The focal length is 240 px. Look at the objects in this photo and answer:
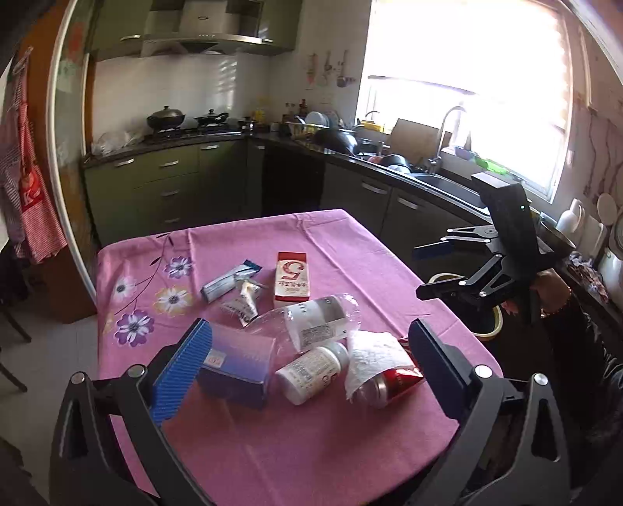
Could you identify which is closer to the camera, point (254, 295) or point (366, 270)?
point (254, 295)

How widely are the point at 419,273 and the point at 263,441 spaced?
891 mm

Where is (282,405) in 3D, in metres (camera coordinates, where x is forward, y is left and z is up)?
(0.233, 0.030, -0.171)

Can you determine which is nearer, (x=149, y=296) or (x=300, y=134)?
(x=149, y=296)

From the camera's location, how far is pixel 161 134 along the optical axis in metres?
1.403

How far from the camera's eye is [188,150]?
1.416 m

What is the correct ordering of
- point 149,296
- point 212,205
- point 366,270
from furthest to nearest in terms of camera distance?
point 212,205
point 366,270
point 149,296

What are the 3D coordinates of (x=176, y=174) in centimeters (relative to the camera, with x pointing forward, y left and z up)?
(144.3, 93.6, 57.4)

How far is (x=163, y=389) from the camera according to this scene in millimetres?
64

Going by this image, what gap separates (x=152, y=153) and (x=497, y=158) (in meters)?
2.137

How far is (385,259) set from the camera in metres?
0.512

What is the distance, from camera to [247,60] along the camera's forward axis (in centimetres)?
166.7

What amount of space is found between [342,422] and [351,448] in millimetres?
35

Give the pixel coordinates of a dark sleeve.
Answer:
(584, 350)

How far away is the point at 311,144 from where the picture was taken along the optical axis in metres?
1.284

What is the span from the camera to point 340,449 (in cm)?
19.3

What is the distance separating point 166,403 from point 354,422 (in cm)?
23.3

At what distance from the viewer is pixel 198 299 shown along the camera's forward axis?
35.0 cm
